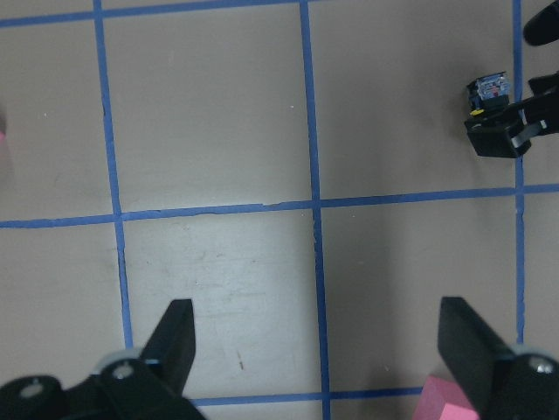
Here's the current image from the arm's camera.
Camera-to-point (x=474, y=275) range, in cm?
Its depth is about 49.3 cm.

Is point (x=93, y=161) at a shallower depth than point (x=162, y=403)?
Nope.

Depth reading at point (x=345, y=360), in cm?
Approximately 50.5 cm.

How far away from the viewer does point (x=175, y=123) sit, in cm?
The depth is 48.2 cm.

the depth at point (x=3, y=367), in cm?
Looks like 51.2 cm.

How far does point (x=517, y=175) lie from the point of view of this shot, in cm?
48.2 cm or so.

